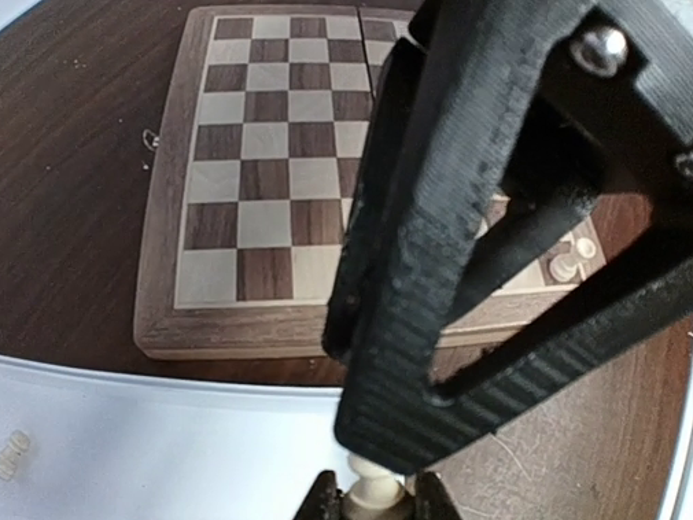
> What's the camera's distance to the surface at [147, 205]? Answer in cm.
Depth: 28.0 cm.
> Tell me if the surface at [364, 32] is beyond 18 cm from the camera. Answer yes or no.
Yes.
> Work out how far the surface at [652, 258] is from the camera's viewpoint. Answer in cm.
I'd say 5.8 cm.
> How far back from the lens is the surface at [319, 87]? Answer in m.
Around 0.308 m.
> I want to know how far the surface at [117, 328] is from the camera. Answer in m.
0.242 m, roughly.
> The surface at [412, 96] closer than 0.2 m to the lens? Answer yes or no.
Yes.
